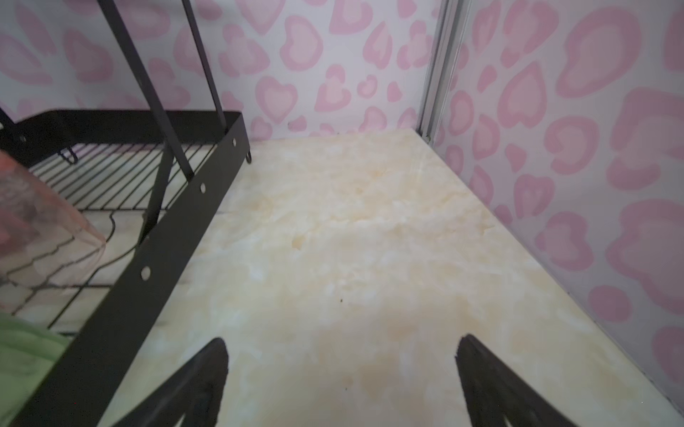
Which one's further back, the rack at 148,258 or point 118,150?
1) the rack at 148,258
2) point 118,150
2) point 118,150
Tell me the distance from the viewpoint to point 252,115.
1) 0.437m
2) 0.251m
1) 0.437m
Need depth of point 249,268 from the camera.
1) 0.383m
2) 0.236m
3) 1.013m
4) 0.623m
2) 0.236m
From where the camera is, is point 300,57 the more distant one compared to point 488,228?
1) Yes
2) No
1) Yes
